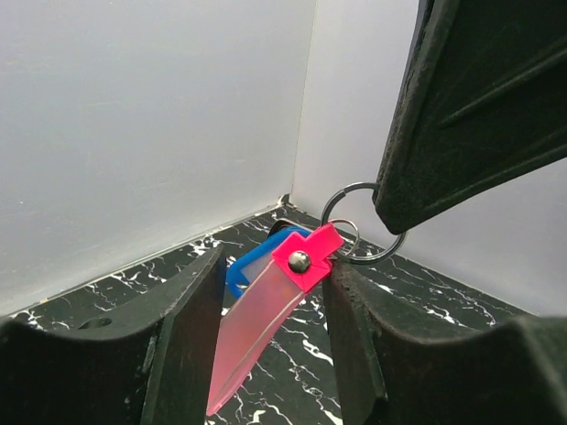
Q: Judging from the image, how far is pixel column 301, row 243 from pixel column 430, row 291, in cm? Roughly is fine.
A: The distance separating pixel column 301, row 243 and pixel column 430, row 291 is roughly 50 cm.
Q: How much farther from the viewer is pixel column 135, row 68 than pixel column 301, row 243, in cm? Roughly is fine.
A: Relative to pixel column 301, row 243, pixel column 135, row 68 is further back by 36 cm.
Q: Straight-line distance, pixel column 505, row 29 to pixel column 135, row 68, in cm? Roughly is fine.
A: The 3D distance between pixel column 505, row 29 and pixel column 135, row 68 comes to 49 cm.
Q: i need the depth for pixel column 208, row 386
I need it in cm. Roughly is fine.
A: Pixel column 208, row 386 has a depth from the camera of 12 cm.
